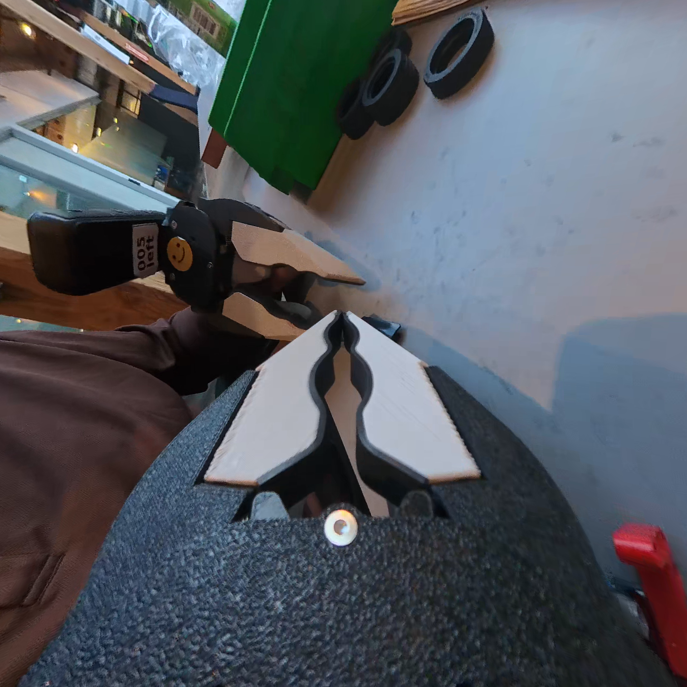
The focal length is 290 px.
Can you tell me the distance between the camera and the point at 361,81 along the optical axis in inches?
9.95

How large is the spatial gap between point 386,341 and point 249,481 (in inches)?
2.67

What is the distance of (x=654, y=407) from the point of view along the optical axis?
0.312 feet

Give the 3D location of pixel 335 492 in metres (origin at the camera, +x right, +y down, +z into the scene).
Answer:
(-0.006, 0.118, 0.228)

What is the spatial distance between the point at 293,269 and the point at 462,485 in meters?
0.24

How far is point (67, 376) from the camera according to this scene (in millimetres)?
300

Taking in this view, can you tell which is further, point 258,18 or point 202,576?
point 258,18

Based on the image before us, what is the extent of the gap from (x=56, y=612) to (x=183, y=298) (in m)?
0.22

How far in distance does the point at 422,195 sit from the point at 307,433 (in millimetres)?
186

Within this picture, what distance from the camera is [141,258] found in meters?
0.21

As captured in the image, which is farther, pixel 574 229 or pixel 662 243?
pixel 574 229

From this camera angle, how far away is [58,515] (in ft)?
0.71

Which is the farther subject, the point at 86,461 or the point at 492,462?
the point at 86,461

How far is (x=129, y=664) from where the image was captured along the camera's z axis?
38mm

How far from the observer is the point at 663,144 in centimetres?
10.7

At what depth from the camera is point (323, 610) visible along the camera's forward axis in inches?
1.66

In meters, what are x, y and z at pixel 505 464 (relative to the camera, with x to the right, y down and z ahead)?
(0.038, 0.028, 0.067)

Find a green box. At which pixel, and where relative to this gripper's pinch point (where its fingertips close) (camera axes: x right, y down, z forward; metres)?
(290,93), offset (-0.048, -0.214, 0.109)
